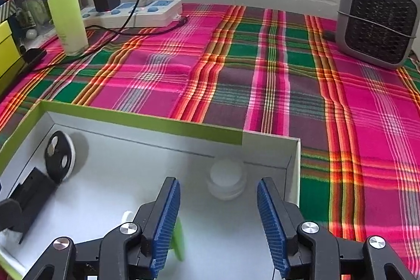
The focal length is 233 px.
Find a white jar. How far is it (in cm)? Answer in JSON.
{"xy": [226, 177], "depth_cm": 14.6}
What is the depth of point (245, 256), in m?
0.13
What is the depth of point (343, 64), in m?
0.27
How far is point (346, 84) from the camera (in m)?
0.24
